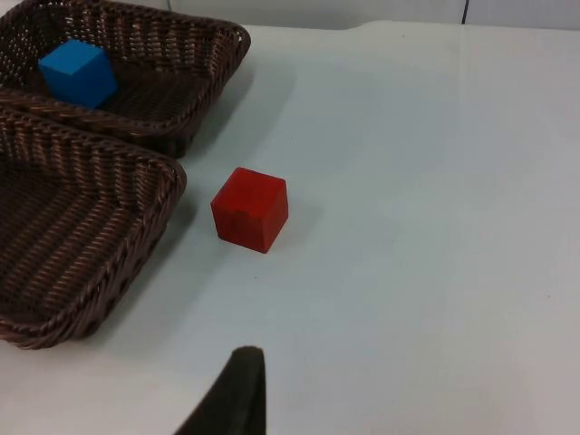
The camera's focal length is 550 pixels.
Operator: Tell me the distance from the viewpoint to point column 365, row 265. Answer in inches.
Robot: The depth is 18.7 inches.
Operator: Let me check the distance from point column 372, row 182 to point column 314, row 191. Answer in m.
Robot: That's roughly 0.058 meters.
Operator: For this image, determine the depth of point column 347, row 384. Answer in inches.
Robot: 16.0 inches, roughly.
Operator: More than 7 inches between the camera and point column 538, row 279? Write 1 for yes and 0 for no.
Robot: 1
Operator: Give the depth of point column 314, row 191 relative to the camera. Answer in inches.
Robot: 21.1 inches, roughly.
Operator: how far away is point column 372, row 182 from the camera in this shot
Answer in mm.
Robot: Its depth is about 539 millimeters.
